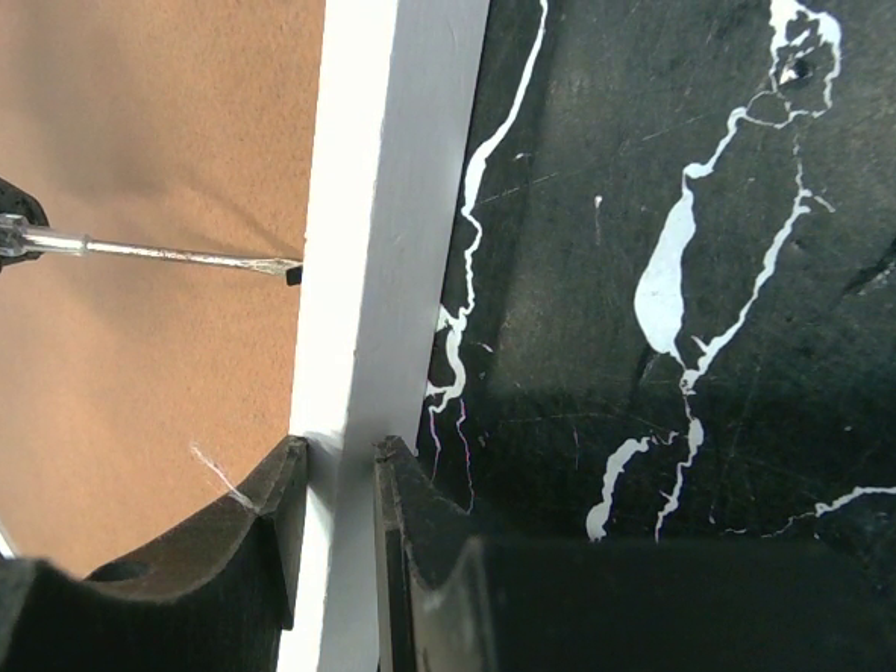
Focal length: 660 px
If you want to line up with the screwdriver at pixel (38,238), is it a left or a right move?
left
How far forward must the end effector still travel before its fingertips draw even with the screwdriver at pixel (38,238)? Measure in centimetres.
4.0 cm
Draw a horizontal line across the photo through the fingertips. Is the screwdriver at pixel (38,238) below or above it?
above
